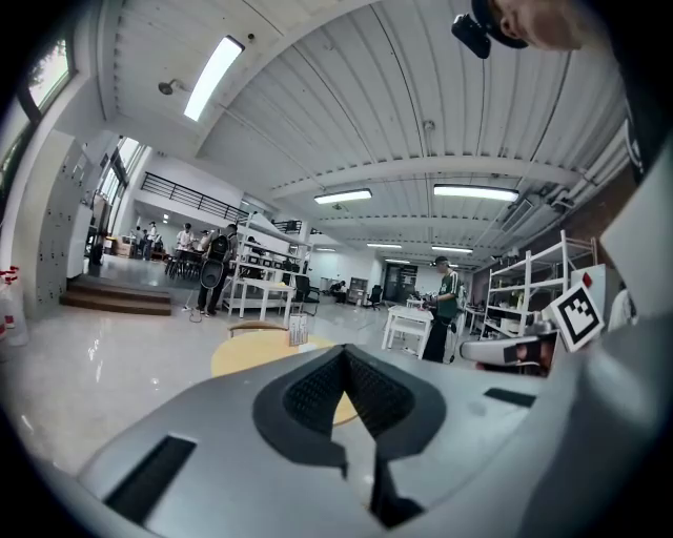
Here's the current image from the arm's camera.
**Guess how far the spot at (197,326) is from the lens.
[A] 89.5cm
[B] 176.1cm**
[B] 176.1cm

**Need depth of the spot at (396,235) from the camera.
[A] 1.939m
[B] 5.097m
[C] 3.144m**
[B] 5.097m

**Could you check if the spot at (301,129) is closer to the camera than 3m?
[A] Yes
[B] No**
[A] Yes

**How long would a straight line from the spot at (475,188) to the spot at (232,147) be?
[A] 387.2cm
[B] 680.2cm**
[A] 387.2cm

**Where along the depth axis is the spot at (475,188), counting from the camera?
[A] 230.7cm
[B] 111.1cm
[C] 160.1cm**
[C] 160.1cm

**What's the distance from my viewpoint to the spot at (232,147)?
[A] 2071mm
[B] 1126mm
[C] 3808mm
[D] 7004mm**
[A] 2071mm

